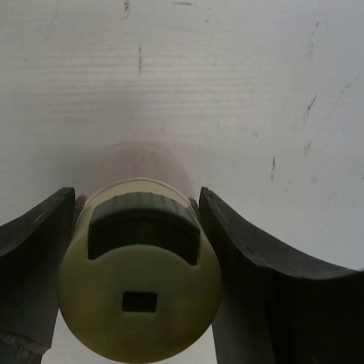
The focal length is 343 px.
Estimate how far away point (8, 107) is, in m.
0.193
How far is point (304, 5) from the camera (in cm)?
20.3
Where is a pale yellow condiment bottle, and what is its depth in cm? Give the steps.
Position in the image: (139, 286)
Opposite edges: (66, 253), (214, 253)
Size in pixels = 214 - 66 = 148 px
Physical size ≈ 4.0 cm
Distance = focal length * physical size / size in pixels = 343 * 4.0 / 148 = 9.3 cm
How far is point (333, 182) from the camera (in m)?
0.219
